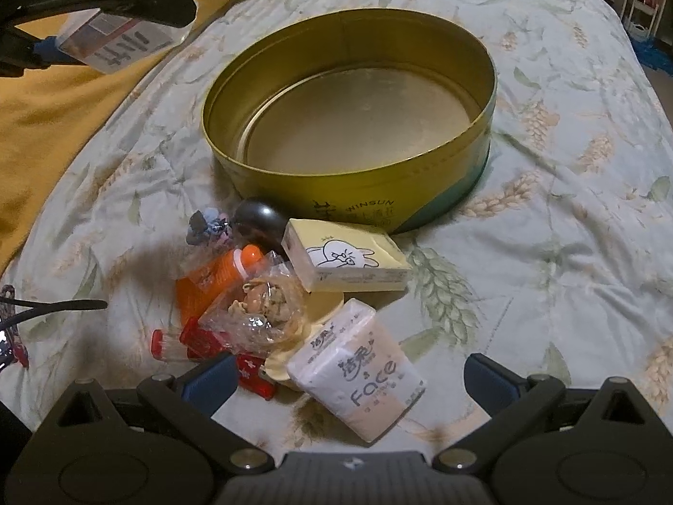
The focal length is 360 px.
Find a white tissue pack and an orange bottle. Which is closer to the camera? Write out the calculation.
White tissue pack: at (354, 367), depth ≈ 18.0 cm
Orange bottle: at (226, 272), depth ≈ 26.2 cm
Depths: 18.0 < 26.2
Closer to the camera: white tissue pack
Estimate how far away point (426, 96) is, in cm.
36.0
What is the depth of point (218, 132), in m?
0.317
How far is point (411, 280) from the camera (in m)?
0.263
